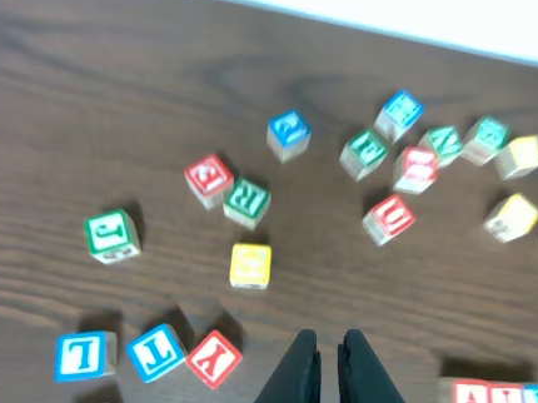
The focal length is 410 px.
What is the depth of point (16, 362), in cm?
29.7
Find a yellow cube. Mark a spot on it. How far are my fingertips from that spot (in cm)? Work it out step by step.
Where the fingertips would meet: at (322, 353), depth ≈ 9.5 cm
Yellow cube: at (252, 254), depth ≈ 32.3 cm
Forward = object depth - fingertip depth = 32.3 - 9.5 = 22.8 cm
Right of the fingertips ≈ -5.8 cm
Down from the fingertips ≈ 0.2 cm
Distance = √(forward² + right² + down²) = √(22.8² + (-5.8)² + 0.2²) = 23.5 cm
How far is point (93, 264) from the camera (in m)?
0.33
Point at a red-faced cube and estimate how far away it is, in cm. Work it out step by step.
Location: (210, 178)
Opposite edges: (197, 163), (224, 199)
Size in pixels = √((224 - 197)² + (199 - 163)²) = 45 px
True size ≈ 3.7 cm
Depth = focal length × true size / size in pixels = 410 × 3.7 / 45 = 33.7 cm
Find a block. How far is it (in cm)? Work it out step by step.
Location: (215, 358)
Opposite edges: (198, 344), (229, 375)
Size in pixels = √((229 - 198)² + (375 - 344)²) = 44 px
True size ≈ 3.2 cm
Depth = focal length × true size / size in pixels = 410 × 3.2 / 44 = 29.8 cm
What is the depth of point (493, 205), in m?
0.41
